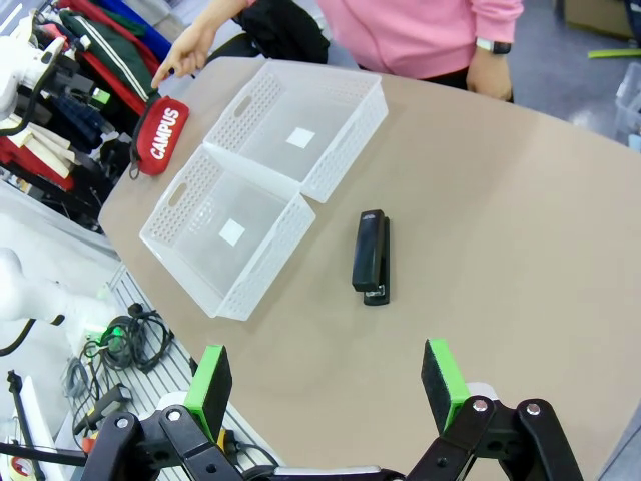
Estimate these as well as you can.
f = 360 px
point (289, 243)/point (61, 404) farther from lens - point (61, 404)
point (611, 74) camera range - 1.246m
point (537, 307) or point (189, 117) in front - point (537, 307)
point (445, 393) or point (174, 352) farther away - point (174, 352)
